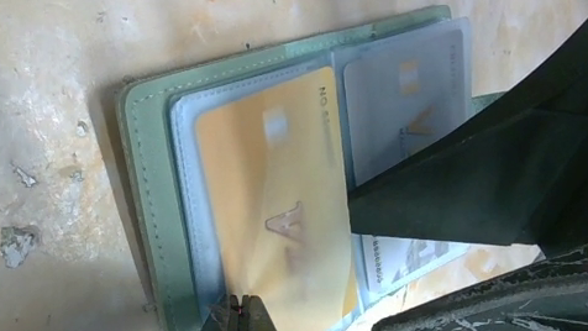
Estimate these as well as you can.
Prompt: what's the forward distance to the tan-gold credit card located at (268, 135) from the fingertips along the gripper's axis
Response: 37 millimetres

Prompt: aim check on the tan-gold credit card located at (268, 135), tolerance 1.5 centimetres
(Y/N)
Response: N

